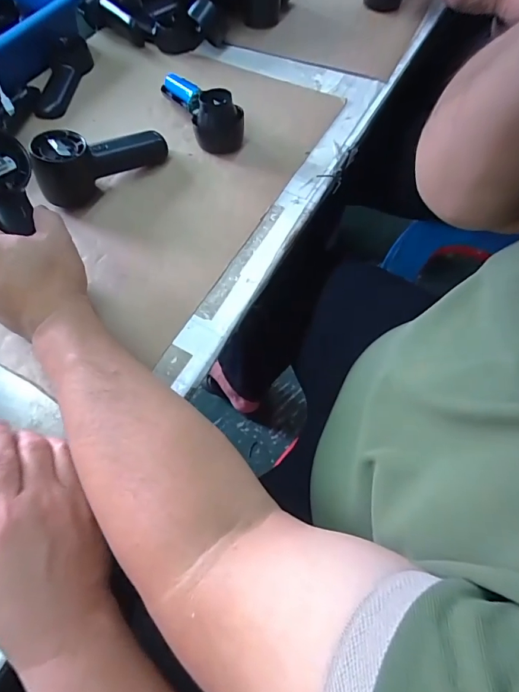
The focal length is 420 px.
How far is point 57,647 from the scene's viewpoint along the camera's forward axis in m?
0.247

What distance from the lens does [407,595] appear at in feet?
0.600

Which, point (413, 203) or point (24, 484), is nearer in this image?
point (24, 484)

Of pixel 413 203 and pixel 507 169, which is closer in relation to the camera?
pixel 507 169

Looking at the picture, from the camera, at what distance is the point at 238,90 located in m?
0.540

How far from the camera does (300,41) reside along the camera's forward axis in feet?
2.098

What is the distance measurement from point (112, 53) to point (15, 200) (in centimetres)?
38.9

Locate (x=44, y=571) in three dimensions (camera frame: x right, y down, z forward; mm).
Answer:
(-133, 137, 255)

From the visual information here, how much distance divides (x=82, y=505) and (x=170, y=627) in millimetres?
105

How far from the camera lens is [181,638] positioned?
0.216 m

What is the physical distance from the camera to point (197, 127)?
0.466 meters

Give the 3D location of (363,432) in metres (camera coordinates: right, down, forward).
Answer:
(0.073, 0.061, 0.315)

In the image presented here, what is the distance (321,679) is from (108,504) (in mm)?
143

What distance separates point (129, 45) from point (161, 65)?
62 mm

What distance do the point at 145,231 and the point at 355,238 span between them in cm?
89.9

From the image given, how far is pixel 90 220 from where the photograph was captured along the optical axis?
44.0 centimetres

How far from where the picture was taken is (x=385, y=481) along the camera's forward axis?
11.04 inches

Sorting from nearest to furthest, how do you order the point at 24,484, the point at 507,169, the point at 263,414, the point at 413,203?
the point at 507,169 → the point at 24,484 → the point at 413,203 → the point at 263,414

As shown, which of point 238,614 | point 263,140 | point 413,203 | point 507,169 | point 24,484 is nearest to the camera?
point 238,614

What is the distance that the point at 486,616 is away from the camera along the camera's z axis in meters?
0.169

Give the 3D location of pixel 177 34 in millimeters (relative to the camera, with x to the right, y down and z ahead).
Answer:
(-124, -465, 574)

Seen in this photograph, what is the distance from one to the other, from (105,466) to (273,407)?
861 mm

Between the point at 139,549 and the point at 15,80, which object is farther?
the point at 15,80
